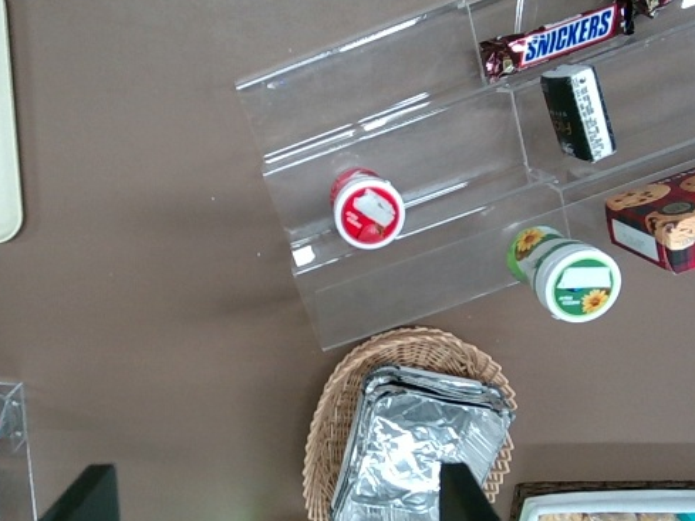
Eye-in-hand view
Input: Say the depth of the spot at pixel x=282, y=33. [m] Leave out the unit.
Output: 0.53
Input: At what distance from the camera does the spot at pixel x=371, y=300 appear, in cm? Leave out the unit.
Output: 51
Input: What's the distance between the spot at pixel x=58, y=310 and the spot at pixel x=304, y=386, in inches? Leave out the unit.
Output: 11
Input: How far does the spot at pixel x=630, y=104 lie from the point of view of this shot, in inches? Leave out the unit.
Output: 23
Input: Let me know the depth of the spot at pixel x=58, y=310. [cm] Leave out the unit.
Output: 59
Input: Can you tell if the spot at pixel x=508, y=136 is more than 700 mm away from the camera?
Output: No.
